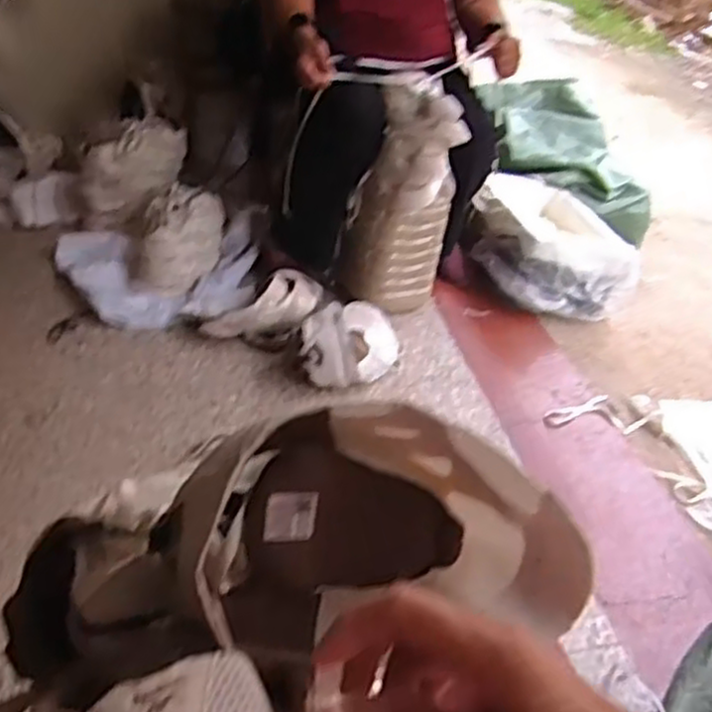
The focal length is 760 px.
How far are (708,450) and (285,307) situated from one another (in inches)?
32.55

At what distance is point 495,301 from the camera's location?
1.640 meters

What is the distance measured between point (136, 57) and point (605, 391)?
138.0 centimetres

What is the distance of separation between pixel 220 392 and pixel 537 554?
3.236 feet

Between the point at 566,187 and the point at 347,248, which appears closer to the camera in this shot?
the point at 347,248

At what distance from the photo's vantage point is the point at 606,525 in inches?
46.88

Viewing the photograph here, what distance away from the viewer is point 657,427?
1.409m

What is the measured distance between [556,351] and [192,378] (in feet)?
2.446

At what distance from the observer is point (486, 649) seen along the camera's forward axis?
289mm

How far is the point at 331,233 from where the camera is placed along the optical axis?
5.156ft

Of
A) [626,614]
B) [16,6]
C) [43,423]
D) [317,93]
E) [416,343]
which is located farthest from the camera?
[16,6]

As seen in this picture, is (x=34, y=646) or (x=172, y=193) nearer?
(x=34, y=646)

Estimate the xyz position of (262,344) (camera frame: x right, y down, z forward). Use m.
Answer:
(-0.178, -0.022, 1.434)

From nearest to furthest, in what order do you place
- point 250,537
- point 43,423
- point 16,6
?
point 250,537
point 43,423
point 16,6

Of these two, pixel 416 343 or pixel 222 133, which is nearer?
pixel 416 343

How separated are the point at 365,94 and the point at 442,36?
1.147 ft

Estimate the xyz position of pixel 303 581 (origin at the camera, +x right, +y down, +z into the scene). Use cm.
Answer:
(-2.8, 12.0, 40.1)

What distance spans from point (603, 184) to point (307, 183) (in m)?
0.851

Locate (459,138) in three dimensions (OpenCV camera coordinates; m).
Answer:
(0.189, -0.397, 1.382)

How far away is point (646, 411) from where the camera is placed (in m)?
1.445

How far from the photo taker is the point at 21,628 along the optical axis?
421mm

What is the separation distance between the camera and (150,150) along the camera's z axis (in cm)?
164.3

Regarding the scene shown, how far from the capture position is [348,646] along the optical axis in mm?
309
